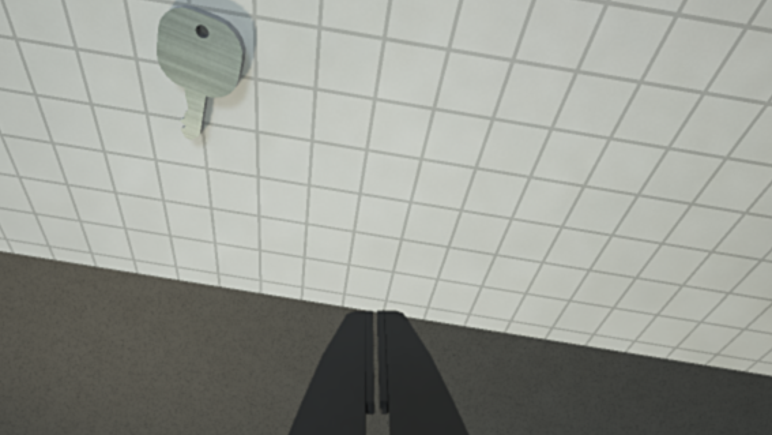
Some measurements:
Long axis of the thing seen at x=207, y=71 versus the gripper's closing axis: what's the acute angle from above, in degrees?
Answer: 68
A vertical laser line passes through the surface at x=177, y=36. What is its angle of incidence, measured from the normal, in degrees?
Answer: 0
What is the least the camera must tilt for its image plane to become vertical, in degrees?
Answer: 50
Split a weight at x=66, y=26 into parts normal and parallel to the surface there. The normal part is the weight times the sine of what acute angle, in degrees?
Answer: 90
